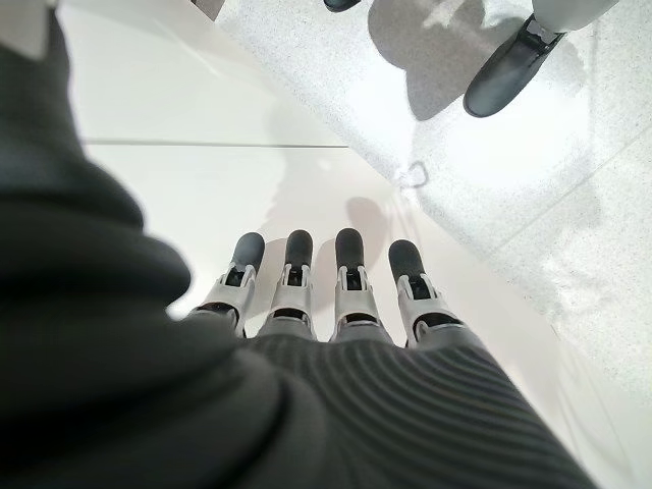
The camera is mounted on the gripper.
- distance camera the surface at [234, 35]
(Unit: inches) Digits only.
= 25.1
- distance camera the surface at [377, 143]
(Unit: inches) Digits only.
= 22.4
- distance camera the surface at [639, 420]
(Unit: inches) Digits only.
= 12.8
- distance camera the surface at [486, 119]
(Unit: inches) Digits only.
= 19.9
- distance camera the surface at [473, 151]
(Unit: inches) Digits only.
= 20.4
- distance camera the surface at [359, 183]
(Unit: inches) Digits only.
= 15.2
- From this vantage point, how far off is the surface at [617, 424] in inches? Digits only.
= 11.0
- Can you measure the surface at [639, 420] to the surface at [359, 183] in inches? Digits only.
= 14.4
